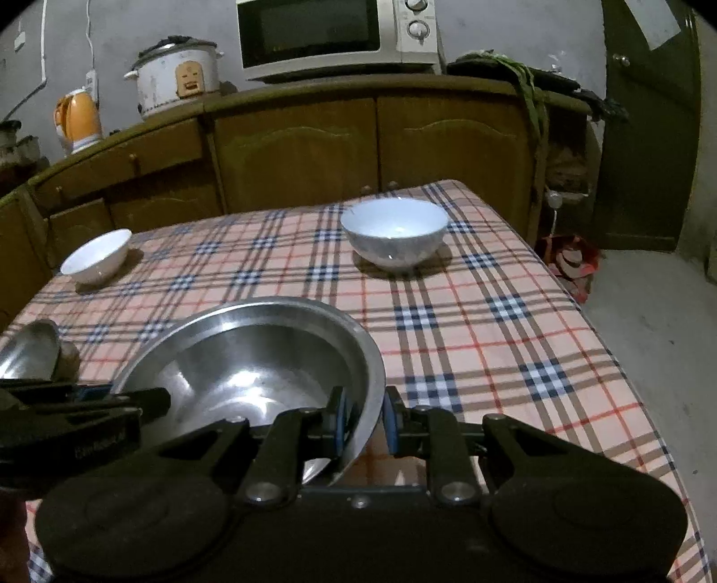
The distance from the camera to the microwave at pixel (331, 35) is 56 cm.
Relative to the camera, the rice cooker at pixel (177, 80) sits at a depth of 66 cm.
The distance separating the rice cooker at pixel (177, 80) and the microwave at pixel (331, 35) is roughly 46 cm.
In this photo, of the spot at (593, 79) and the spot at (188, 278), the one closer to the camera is the spot at (188, 278).
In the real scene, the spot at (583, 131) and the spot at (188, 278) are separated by 138 cm, point to point.
